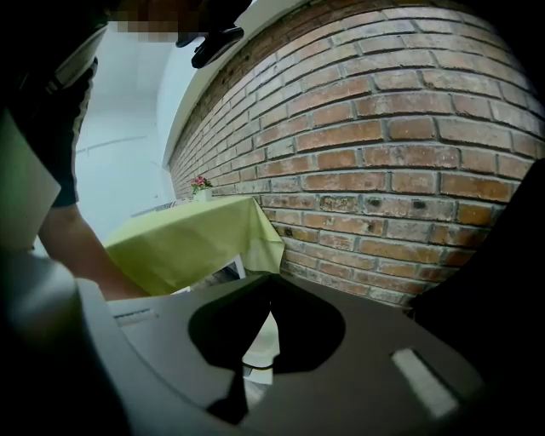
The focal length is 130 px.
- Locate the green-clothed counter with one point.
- 187,238
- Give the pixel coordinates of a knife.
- not in frame
